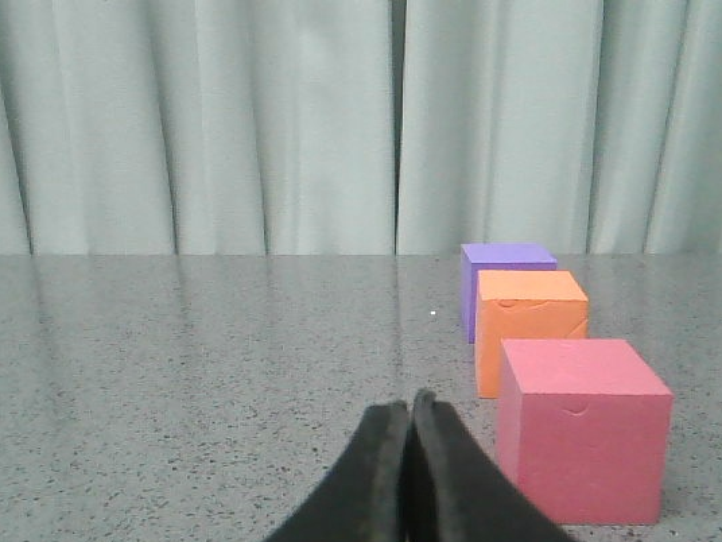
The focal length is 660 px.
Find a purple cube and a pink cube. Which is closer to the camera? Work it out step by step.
Purple cube: at (477, 255), depth ≈ 48.3 cm
Pink cube: at (582, 407), depth ≈ 26.2 cm
Depths: 26.2 < 48.3
Closer to the camera: pink cube
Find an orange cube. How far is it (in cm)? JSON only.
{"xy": [534, 304], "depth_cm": 37.2}
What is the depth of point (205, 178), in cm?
71.6
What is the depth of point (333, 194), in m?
0.72
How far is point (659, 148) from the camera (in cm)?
70.6
